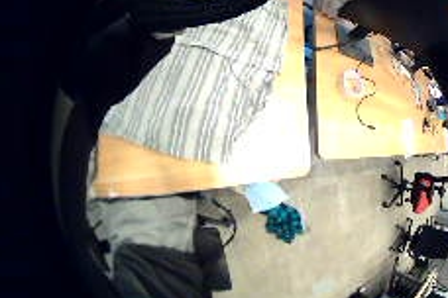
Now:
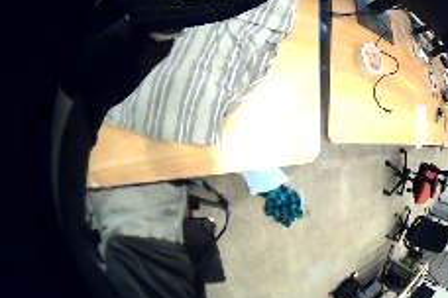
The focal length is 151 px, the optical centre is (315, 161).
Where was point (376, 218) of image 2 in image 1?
[377, 231]
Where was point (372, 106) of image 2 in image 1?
[357, 126]
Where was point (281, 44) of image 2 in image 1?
[275, 82]
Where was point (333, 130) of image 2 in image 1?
[322, 148]
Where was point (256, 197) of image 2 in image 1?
[257, 215]
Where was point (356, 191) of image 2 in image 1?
[355, 205]
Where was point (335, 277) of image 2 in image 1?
[340, 293]
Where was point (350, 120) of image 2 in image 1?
[337, 139]
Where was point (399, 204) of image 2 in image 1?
[400, 216]
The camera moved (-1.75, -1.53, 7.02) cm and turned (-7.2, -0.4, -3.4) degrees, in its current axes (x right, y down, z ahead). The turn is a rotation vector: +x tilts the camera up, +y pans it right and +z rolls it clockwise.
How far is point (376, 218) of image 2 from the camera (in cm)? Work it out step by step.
In image 1: (377, 231)
Lens distortion: too large to triangulate
Estimated depth ≈ 204.9 cm
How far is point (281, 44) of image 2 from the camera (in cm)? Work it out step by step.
In image 1: (275, 82)
Lens distortion: too large to triangulate
Estimated depth ≈ 24.0 cm
